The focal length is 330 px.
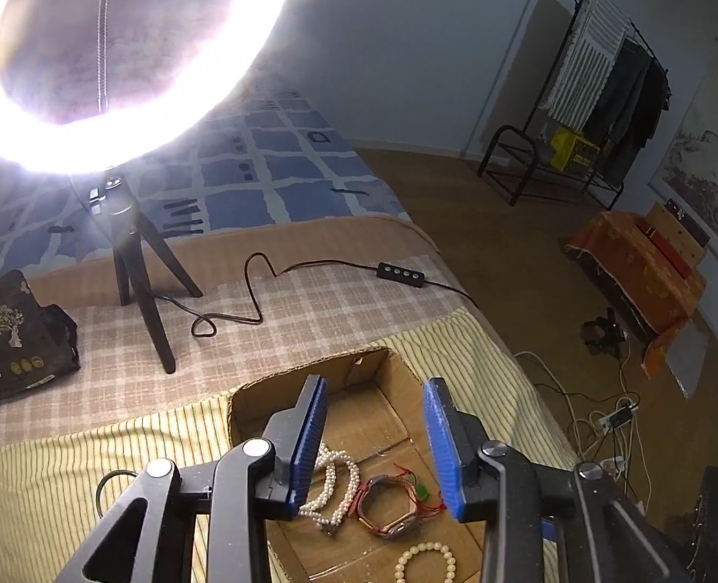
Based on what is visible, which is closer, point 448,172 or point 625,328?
point 625,328

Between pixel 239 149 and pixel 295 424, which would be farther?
pixel 239 149

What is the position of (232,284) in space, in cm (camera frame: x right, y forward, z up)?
(-16.5, 40.9, 1.0)

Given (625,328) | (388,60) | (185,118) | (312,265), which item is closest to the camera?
(185,118)

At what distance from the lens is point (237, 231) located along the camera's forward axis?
1.582 feet

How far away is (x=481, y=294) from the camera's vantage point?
104.6cm

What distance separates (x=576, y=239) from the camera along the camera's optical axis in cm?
135.5

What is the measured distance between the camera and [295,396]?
0.297m

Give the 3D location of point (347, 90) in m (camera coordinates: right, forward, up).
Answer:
(-0.064, 1.405, 0.990)

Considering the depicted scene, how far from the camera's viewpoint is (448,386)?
364mm

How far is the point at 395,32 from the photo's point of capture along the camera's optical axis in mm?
1224

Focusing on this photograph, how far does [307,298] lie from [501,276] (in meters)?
0.941

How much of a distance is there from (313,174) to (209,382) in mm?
523

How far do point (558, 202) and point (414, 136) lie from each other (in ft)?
3.663

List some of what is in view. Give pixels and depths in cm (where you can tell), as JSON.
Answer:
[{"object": "box", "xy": [409, 387], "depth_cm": 30.1}, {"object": "pearl necklace", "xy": [338, 485]}]

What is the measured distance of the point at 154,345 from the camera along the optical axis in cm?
32.2

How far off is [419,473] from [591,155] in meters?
2.282

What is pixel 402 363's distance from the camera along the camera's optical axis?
0.304 m
